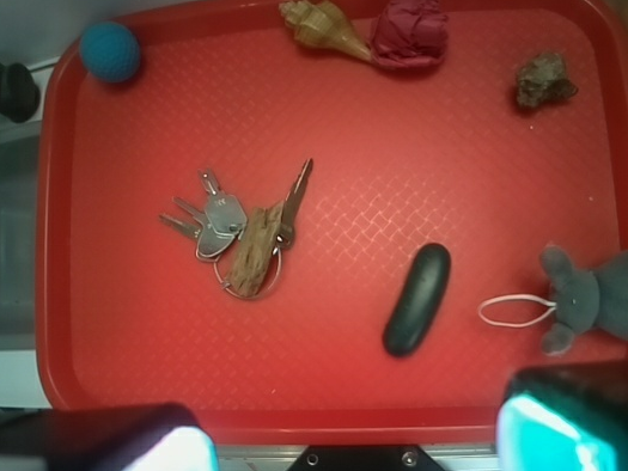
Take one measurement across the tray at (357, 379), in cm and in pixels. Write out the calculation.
Physical span: about 24.7 cm
Edge pixels: (348, 60), (352, 440)
Apparent span = sqrt((352 - 348)^2 + (440 - 60)^2) = 380 px
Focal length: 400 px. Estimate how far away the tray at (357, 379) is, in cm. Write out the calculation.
Depth = focal length * physical span / apparent span = 400 * 24.7 / 380 = 26.0 cm
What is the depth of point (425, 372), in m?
0.247
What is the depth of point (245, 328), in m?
0.256
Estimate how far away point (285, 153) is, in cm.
26.1
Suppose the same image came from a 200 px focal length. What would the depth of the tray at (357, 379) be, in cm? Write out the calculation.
Depth = focal length * physical span / apparent span = 200 * 24.7 / 380 = 13.0 cm
